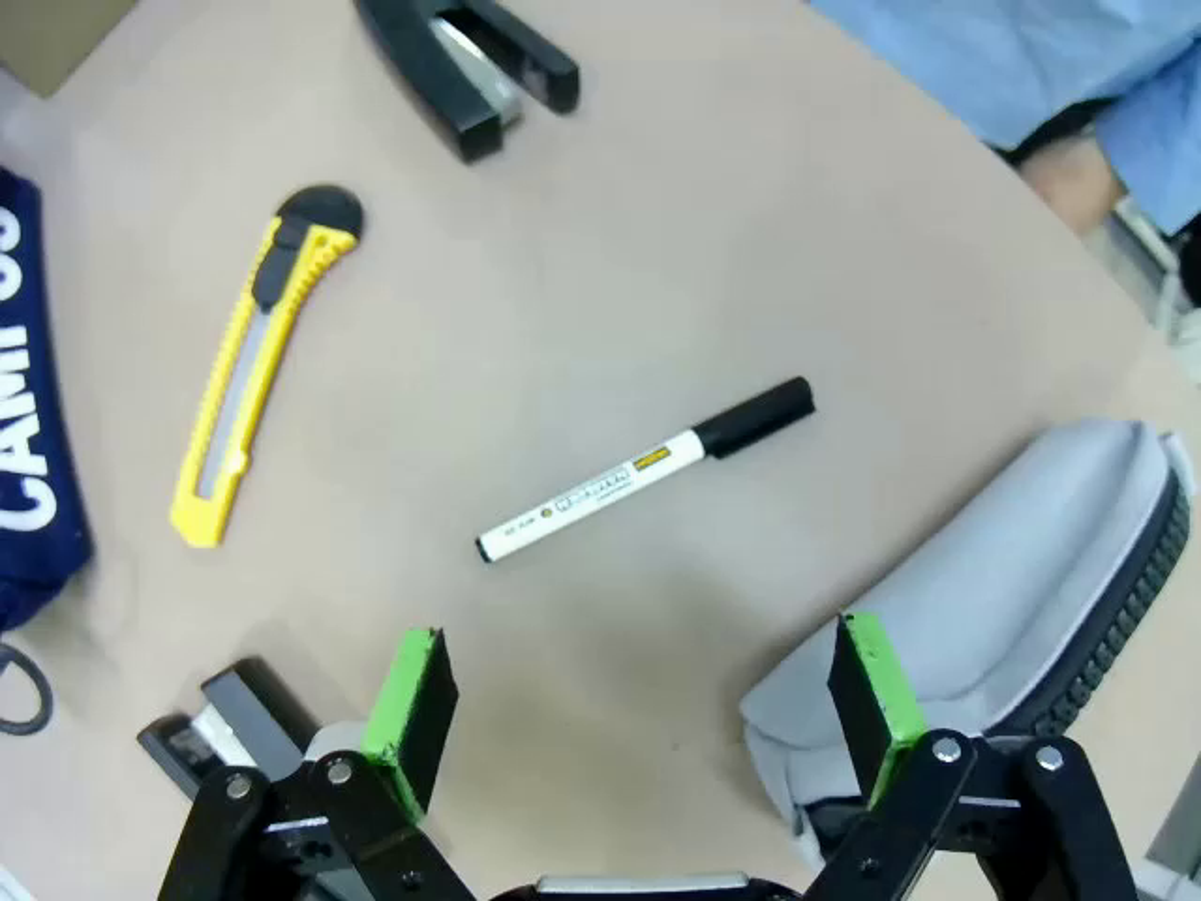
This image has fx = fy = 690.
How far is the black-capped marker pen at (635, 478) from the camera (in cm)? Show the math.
Real span ≈ 13.6 cm
Edge pixels: (483, 554), (809, 392)
Apparent span = √((809 − 483)² + (554 − 392)²) = 364 px
Depth = focal length × real span ÷ apparent span = 690 × 13.6 ÷ 364 = 25.8 cm
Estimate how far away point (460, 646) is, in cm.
24.0
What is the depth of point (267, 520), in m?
0.235
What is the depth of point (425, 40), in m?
0.237
